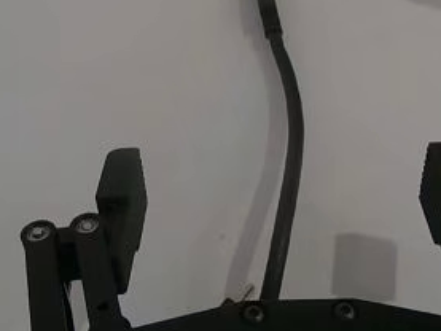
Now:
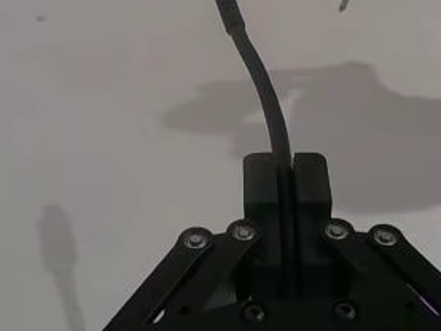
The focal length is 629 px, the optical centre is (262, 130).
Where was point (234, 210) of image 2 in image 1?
[417, 66]
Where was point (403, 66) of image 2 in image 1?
out of view
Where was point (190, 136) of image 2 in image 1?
out of view
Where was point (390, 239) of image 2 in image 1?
on the gripper
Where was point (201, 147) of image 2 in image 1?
out of view
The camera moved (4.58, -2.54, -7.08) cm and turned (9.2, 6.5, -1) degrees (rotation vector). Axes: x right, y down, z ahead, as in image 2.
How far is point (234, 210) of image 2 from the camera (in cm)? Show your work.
In image 1: (417, 66)
Lens distortion: small
Without the rotation = (417, 66) rotated by (-9.2, -6.5, 1) degrees = (343, 170)
Parallax in x = 343 - 234 = 109 px
Pixels from centre = 343 - 262 = 81 px
Depth = (focal length × move right - pixels from centre × move ahead) / parallax = (629 × 4.58 - 81 × (-7.08)) / 109 = (2880.82 - (-573.48)) / 109 = 3454.3 / 109 = 31.7 cm
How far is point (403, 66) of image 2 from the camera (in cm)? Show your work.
In image 1: out of view, so can't triangulate
Depth ≈ 38.0 cm
